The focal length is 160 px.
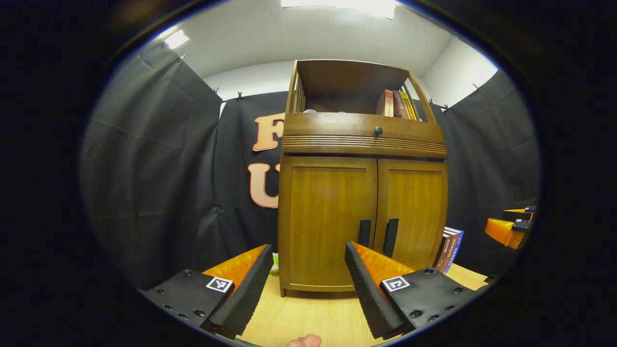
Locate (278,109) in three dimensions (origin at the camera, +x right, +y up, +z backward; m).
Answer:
(-0.208, 0.567, -1.041)

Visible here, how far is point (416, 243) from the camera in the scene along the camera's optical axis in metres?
0.366

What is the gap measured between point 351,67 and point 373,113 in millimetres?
369

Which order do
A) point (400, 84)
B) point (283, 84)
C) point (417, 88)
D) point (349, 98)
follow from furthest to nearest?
1. point (283, 84)
2. point (349, 98)
3. point (400, 84)
4. point (417, 88)

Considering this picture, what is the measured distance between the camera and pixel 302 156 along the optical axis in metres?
0.456

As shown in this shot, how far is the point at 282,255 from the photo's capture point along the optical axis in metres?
0.413

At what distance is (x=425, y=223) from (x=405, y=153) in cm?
26.7

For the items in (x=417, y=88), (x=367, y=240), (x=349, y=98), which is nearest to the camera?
(x=367, y=240)

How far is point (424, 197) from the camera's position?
0.387m

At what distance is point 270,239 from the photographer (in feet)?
3.015

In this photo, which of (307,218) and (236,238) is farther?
(236,238)

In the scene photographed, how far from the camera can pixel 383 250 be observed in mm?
380

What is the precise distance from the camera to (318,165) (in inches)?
17.33

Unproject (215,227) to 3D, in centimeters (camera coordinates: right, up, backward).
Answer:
(-57.8, -37.1, -80.1)

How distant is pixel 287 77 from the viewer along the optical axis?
145.3cm

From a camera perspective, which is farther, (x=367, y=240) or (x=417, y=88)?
(x=417, y=88)

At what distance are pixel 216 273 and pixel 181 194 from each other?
32.23 inches

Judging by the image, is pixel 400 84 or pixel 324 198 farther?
pixel 400 84

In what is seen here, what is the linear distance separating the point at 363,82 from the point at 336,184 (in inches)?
28.94

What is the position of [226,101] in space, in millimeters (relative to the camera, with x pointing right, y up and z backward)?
(-688, 720, -1048)

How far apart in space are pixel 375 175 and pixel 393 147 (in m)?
0.119

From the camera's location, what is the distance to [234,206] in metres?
0.929

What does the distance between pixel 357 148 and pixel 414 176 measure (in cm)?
21.8
